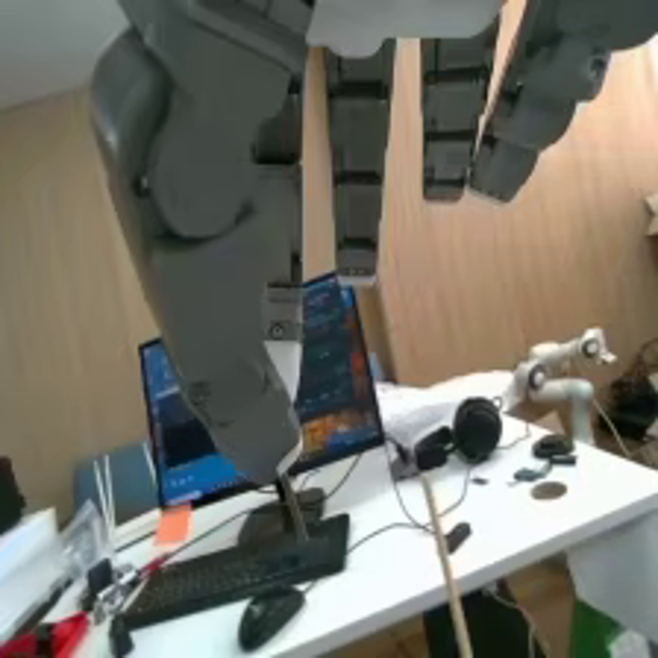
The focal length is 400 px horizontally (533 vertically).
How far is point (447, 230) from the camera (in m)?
2.517
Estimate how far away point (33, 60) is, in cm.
240.6
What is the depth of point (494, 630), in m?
0.859
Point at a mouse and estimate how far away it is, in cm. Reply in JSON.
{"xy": [268, 612], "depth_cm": 59.5}
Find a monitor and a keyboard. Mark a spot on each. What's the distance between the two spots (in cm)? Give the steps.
Monitor: pixel (336, 403), depth ≈ 93.5 cm
Keyboard: pixel (218, 580), depth ≈ 76.1 cm
Difference across the image ≈ 32.1 cm
Depth difference = 93.5 - 76.1 = 17.4 cm
Distance = √(difference across the image² + depth difference²) = √(32.1² + 17.4²) = 36.5 cm
